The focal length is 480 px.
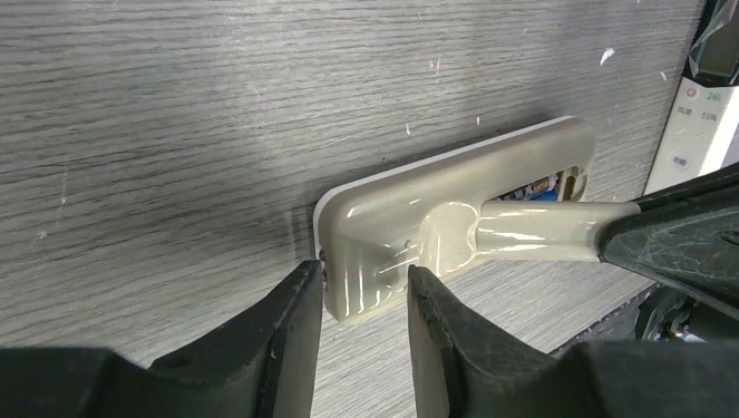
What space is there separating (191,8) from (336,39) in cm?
4.0

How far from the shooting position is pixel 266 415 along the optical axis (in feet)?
0.233

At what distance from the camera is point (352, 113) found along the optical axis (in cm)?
14.7

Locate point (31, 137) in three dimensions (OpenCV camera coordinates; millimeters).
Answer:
(-71, -15, 101)

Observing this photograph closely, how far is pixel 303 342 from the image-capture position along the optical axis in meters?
0.107

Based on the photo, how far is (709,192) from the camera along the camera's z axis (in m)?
0.159

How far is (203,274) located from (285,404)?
6.5 cm

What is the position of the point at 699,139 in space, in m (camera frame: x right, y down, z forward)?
(0.186, -0.039, 0.268)

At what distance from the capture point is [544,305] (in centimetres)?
28.1

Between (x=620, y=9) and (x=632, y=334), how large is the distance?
29.8cm

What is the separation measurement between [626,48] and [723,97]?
0.250 feet

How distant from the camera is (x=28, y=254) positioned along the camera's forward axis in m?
0.109

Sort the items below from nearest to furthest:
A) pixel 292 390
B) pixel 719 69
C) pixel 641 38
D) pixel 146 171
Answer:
pixel 292 390 → pixel 146 171 → pixel 641 38 → pixel 719 69

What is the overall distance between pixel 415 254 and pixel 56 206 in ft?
0.331

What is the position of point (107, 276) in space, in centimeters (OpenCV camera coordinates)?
(-6.7, 1.7, 12.2)

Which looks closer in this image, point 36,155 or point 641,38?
point 36,155

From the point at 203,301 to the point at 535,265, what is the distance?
0.179 meters

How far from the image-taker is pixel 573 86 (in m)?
0.211

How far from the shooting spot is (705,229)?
5.95 inches

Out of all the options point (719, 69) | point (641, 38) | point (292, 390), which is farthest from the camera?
point (719, 69)

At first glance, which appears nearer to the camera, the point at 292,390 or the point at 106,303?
the point at 292,390

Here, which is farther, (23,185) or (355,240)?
(355,240)

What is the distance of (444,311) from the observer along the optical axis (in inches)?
3.97
